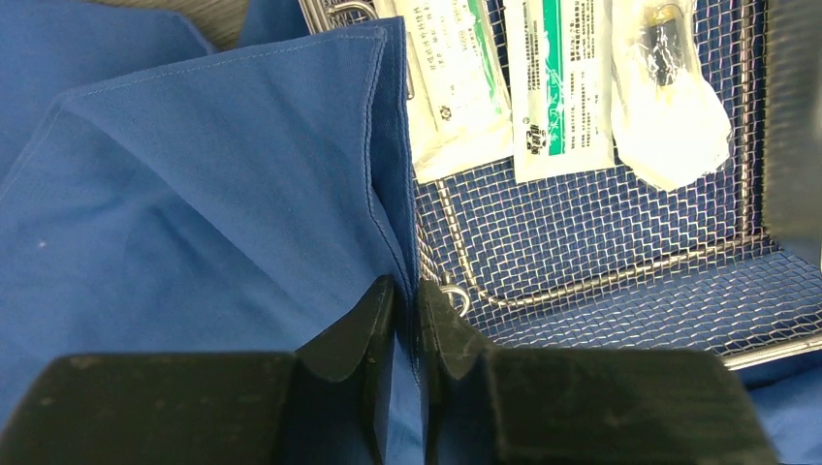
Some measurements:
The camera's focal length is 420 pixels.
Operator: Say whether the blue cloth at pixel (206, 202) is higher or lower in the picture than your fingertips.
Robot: In the picture, the blue cloth at pixel (206, 202) appears higher than the fingertips.
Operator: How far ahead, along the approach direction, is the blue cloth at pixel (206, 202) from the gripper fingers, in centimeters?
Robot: 3.3 cm more.
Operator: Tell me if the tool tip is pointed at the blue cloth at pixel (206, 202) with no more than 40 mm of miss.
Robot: nope
